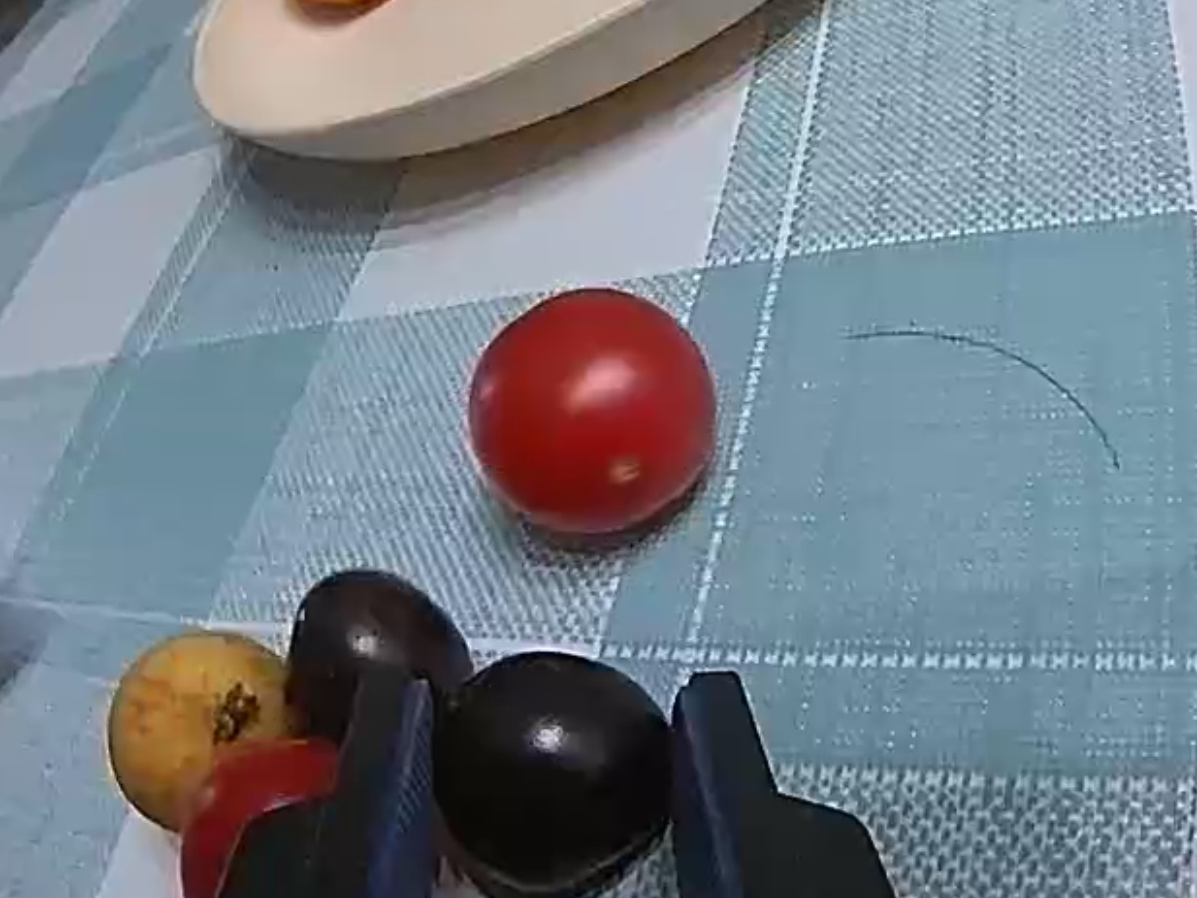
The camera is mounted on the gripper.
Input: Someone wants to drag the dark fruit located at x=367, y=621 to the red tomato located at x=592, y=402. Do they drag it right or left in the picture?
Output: right
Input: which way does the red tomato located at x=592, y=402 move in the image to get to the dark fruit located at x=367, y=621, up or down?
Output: down
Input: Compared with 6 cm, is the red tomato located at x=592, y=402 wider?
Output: no
